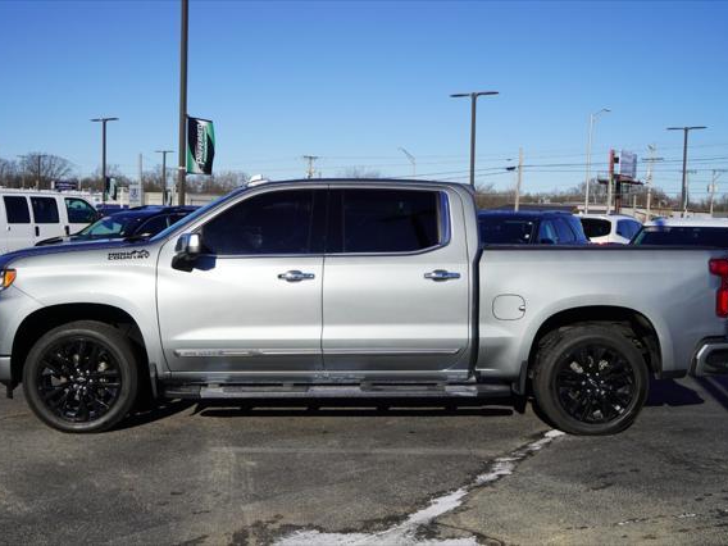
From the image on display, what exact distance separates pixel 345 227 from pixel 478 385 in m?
1.55

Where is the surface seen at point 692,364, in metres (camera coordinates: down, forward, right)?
(0.69, 6.40, 2.47)

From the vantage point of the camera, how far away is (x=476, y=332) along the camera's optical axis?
626cm

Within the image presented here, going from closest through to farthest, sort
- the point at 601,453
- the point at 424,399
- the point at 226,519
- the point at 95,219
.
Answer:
1. the point at 226,519
2. the point at 601,453
3. the point at 424,399
4. the point at 95,219

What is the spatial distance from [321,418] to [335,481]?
161cm

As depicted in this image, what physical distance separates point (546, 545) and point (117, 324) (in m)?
3.79

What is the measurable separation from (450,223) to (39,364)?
3274mm

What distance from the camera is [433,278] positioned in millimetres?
6205

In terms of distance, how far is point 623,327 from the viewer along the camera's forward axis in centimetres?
661

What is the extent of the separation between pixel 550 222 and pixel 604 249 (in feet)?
19.7

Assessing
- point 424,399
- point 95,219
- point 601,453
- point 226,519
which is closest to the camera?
point 226,519

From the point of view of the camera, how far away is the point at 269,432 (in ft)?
21.6

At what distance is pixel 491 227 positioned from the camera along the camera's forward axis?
12.1 metres

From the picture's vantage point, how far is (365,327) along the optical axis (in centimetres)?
621

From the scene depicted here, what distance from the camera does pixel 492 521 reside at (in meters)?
4.71

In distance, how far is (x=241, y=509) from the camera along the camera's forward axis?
4.90 meters

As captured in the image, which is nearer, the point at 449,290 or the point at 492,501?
the point at 492,501

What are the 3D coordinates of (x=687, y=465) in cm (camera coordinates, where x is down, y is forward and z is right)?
(130, 574, 218)

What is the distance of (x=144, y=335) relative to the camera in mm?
6229

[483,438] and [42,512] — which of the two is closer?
[42,512]

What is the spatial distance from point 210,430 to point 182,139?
1303 centimetres

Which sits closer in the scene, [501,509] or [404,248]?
[501,509]

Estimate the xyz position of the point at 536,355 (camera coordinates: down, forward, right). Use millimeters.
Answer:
(639, 6561, 1331)
